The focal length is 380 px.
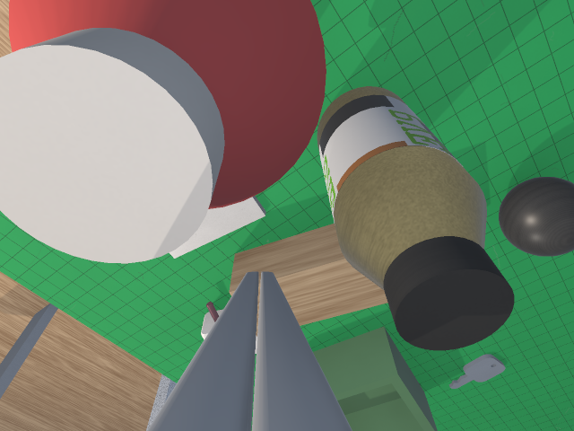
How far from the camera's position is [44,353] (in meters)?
1.762

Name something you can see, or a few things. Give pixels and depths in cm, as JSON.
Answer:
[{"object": "bottle", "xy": [411, 221], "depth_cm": 10.7}, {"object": "tray", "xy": [370, 371], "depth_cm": 26.1}, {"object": "ball", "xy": [540, 216], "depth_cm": 18.8}, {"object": "key", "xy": [479, 370], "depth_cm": 31.0}]

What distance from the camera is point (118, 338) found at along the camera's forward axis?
286 mm

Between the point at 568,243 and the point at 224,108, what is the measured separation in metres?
0.198

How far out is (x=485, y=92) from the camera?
0.189 m

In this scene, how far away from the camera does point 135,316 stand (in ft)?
0.895

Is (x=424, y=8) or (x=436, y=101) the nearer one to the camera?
(x=424, y=8)

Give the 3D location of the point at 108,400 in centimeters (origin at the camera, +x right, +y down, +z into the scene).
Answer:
(-92.6, 95.9, 197.8)

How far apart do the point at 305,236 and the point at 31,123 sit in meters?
0.191

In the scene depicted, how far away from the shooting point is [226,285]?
258mm

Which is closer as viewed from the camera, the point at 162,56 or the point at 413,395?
the point at 162,56

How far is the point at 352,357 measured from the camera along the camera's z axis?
0.277 metres

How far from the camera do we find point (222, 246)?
23.9cm

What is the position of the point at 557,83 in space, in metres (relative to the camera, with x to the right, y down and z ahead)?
(0.133, -0.065, 0.187)

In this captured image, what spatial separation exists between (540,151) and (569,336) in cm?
17.4

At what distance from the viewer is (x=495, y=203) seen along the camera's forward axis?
0.739ft

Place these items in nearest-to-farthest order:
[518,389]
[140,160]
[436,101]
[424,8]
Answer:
[140,160] < [424,8] < [436,101] < [518,389]

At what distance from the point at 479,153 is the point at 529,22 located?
0.211ft
